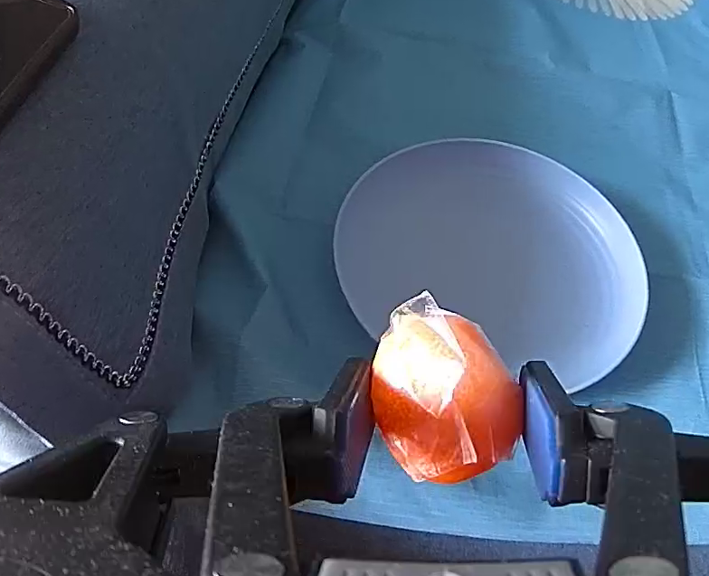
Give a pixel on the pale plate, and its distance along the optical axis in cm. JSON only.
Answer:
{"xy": [543, 206], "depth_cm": 44.5}

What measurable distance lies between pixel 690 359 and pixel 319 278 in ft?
0.795

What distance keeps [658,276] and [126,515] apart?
43.1 cm

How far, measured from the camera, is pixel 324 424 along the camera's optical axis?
0.354 feet

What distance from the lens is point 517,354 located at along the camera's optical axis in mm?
383

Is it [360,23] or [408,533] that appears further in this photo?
[360,23]

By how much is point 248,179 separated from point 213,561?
39.1 cm

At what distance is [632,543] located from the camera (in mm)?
66

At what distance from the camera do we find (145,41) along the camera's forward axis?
0.333 m

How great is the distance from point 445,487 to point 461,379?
0.225 metres

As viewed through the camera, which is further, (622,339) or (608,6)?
(608,6)

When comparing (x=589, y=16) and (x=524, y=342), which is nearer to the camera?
(x=524, y=342)

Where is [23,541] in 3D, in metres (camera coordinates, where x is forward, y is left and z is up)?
(0.066, 0.038, -0.029)

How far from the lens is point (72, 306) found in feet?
0.891

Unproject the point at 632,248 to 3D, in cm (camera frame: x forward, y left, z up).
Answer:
(41.3, -18.1, 2.4)

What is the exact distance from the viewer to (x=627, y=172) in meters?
0.491

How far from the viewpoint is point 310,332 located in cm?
38.2

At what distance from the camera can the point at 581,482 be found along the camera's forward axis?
10.0cm
